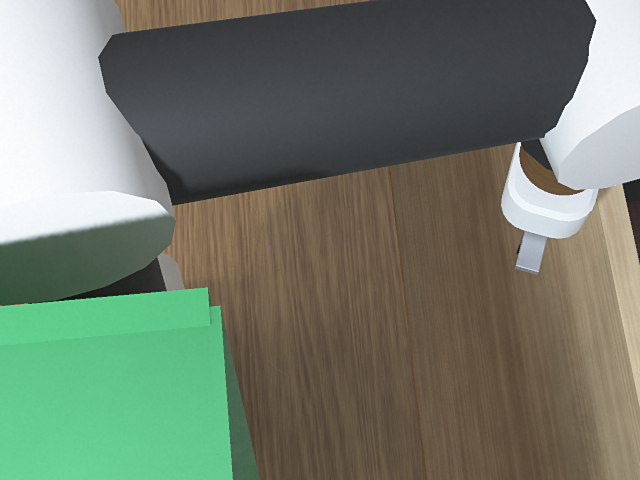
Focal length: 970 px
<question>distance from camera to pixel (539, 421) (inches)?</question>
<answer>34.0 inches</answer>
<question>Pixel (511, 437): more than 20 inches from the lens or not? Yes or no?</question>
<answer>yes</answer>
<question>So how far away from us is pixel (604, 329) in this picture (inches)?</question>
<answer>26.6 inches</answer>
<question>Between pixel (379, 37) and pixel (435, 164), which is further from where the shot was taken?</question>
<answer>pixel (435, 164)</answer>
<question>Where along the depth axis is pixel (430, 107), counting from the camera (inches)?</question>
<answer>15.8 inches</answer>
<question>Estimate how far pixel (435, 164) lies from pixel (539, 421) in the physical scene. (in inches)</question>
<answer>20.6 inches</answer>
